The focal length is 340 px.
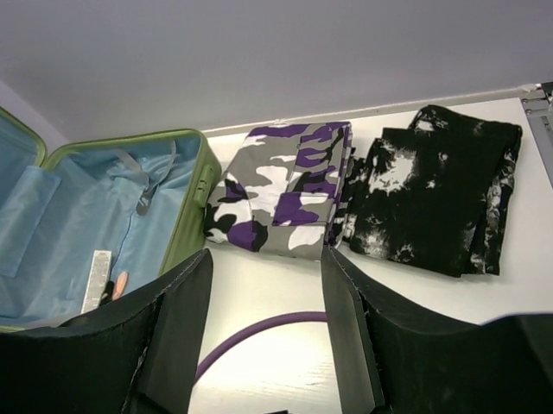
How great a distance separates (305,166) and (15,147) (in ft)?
2.101

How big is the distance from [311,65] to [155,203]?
1.423 feet

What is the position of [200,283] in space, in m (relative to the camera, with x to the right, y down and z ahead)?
(-0.028, 0.027, 0.123)

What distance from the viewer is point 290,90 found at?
0.729 m

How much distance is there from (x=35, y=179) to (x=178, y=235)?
1.399ft

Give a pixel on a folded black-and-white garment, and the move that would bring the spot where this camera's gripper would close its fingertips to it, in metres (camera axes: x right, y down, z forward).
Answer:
(436, 185), offset (0.259, -0.057, 0.395)

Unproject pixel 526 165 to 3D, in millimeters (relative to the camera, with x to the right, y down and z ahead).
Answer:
(415, -74, 564)

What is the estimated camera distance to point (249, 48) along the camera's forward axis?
0.656 metres

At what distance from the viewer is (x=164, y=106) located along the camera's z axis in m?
0.807

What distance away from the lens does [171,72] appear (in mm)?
720

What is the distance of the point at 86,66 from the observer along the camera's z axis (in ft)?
2.395

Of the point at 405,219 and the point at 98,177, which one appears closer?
the point at 405,219

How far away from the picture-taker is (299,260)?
1.949 feet

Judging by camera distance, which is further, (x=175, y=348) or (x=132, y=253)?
(x=132, y=253)

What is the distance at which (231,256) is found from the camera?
638 millimetres

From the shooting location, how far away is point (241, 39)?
0.640 m

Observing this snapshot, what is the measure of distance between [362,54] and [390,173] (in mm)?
242

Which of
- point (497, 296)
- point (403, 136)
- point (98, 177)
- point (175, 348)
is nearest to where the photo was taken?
point (175, 348)

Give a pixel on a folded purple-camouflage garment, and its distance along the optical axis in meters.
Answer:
(289,185), 0.635 meters
